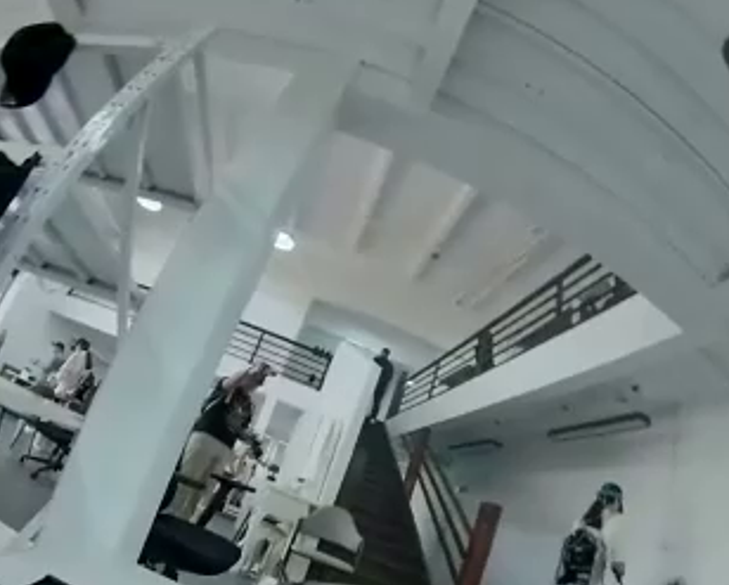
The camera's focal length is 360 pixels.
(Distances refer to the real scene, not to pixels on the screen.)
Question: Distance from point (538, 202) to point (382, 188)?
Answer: 4.63 meters

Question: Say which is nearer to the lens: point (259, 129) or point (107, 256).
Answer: Point (107, 256)

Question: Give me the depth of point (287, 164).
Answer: 1.22 meters

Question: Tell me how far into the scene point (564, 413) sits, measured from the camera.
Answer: 3.61 meters

